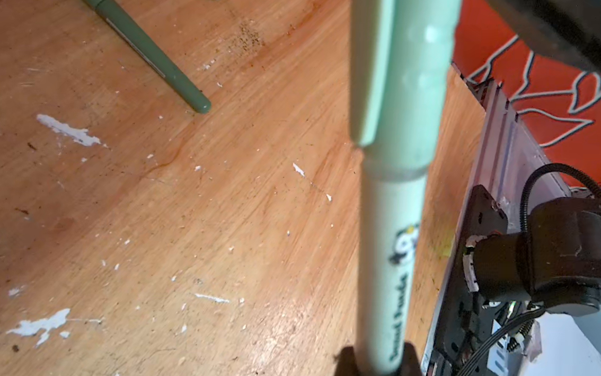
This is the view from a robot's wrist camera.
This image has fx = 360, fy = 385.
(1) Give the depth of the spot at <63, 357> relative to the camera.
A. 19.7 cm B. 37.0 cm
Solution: A
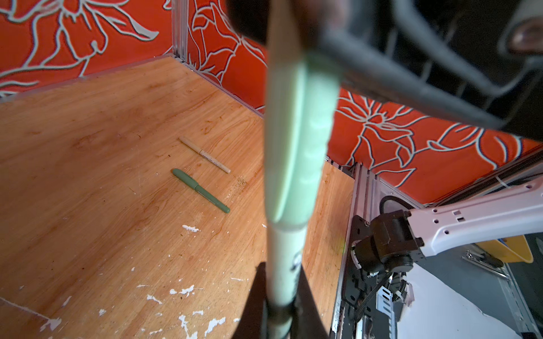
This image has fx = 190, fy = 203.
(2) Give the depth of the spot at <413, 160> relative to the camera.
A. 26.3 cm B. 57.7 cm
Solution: B
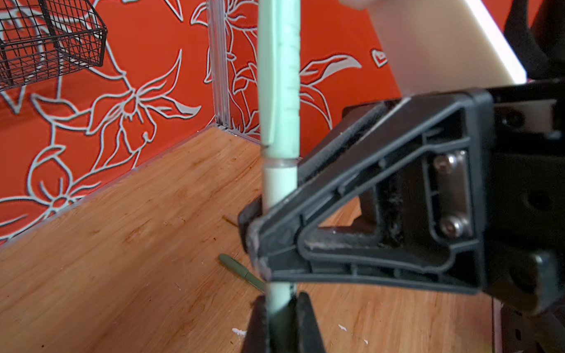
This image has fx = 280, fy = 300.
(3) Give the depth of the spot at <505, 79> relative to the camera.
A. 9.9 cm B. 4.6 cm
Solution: A
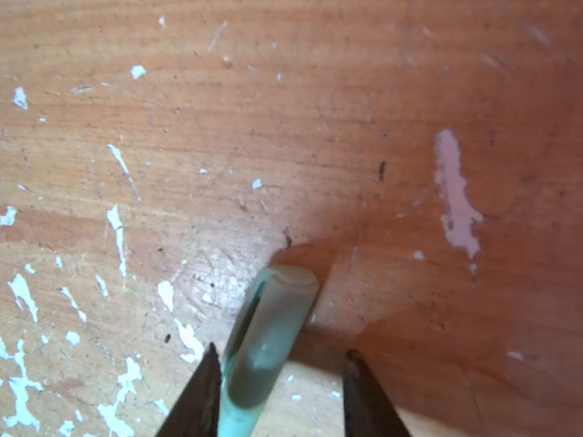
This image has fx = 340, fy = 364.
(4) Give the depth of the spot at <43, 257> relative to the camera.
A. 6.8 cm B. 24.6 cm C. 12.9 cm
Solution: C
